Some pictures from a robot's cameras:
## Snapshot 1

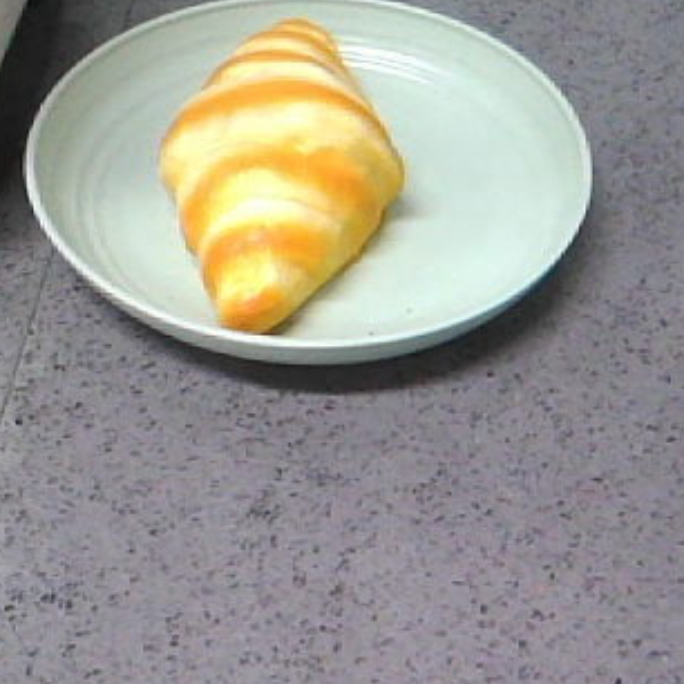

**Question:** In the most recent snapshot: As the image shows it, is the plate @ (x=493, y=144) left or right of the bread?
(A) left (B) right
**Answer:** B

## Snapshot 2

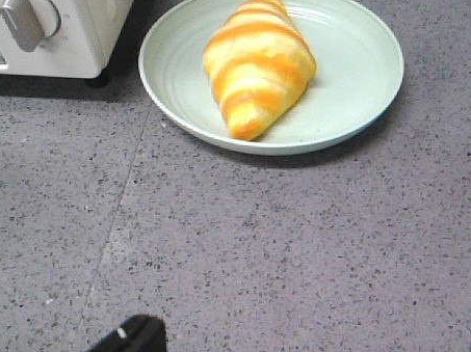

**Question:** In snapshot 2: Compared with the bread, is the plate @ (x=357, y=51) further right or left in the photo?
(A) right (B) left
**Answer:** A

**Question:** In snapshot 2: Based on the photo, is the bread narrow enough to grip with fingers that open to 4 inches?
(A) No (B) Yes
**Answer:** B

